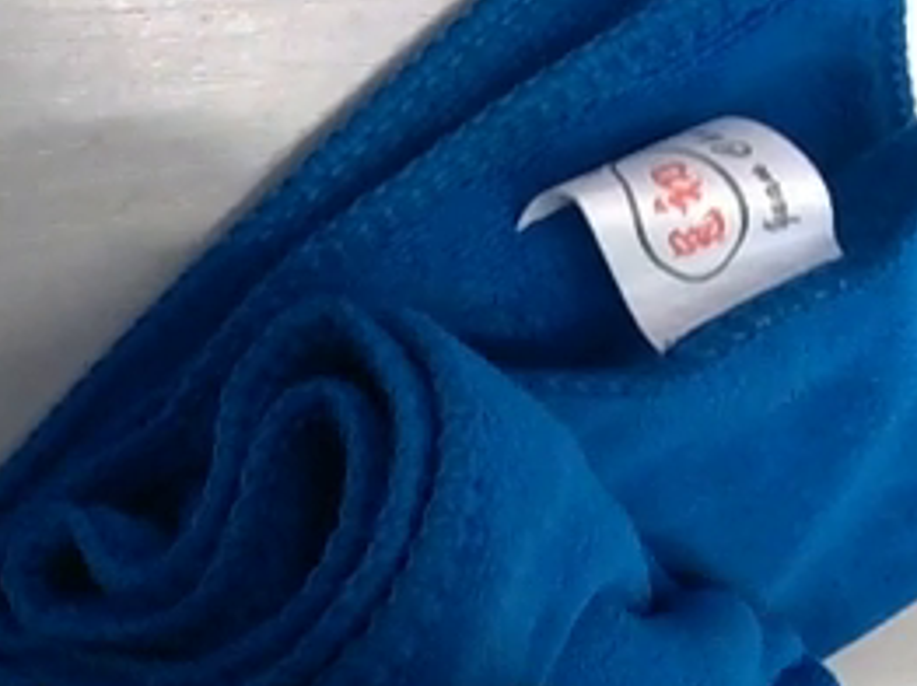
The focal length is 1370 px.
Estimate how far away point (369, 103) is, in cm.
14.8
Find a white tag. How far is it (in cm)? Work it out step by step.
Position in the image: (684, 229)
Endpoints: (644, 150), (729, 311)
Span in pixels = sqrt((729 - 644)^2 + (311 - 150)^2) = 182 px
True span ≈ 2.1 cm
Depth = focal length * true span / span in pixels = 1370 * 2.1 / 182 = 15.8 cm
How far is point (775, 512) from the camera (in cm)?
19.6
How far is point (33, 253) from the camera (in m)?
0.14
